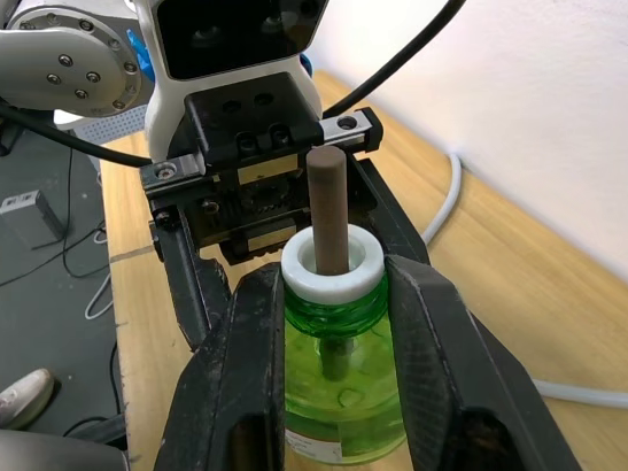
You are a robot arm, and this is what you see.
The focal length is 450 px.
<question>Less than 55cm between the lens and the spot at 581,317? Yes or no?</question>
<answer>yes</answer>
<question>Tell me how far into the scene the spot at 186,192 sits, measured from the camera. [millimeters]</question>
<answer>roughly 132mm</answer>
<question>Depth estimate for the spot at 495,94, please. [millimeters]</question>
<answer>roughly 310mm</answer>
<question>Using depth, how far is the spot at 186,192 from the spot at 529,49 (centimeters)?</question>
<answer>roughly 23.6cm</answer>
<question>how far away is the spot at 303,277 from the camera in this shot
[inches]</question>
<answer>roughly 3.6in</answer>
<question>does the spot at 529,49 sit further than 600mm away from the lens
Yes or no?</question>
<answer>no</answer>
